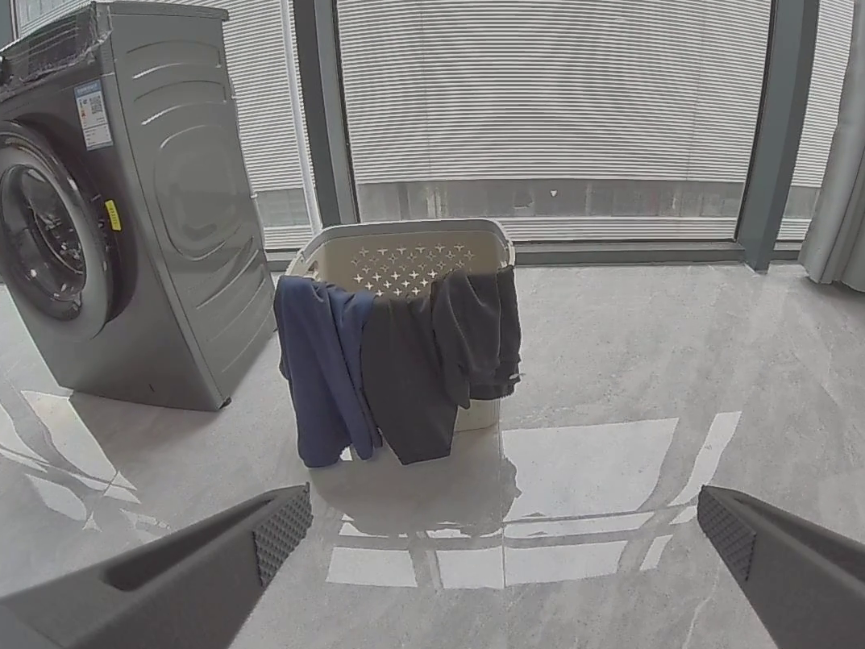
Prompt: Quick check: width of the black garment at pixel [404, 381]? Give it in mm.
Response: The width across the black garment at pixel [404, 381] works out to 129mm.

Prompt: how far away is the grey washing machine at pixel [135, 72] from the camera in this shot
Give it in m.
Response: The grey washing machine at pixel [135, 72] is at a depth of 0.536m.

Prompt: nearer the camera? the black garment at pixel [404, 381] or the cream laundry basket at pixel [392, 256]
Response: Between the black garment at pixel [404, 381] and the cream laundry basket at pixel [392, 256], the one that comes first in depth is the black garment.

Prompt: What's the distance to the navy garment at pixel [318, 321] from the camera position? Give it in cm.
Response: Seen from the camera, the navy garment at pixel [318, 321] lies at a depth of 60.5cm.

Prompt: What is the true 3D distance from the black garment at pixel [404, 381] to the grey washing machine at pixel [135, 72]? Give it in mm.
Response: Taking depth into account, the black garment at pixel [404, 381] and the grey washing machine at pixel [135, 72] are 711mm apart.

